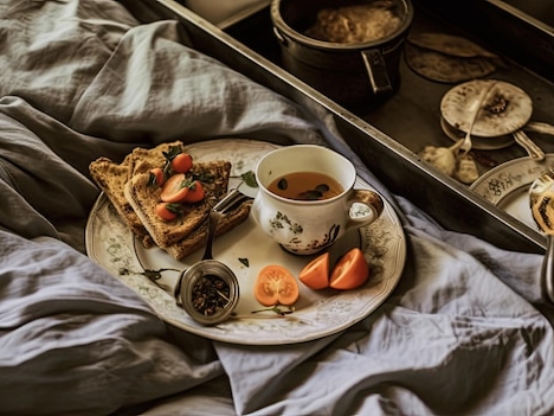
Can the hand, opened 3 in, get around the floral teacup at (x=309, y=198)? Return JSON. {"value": false}
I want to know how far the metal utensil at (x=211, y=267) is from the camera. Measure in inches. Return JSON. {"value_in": 41}
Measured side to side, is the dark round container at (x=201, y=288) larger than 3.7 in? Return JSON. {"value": false}
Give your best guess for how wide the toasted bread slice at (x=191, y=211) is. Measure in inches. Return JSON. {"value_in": 3}
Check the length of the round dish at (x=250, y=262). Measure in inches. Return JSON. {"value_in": 11}
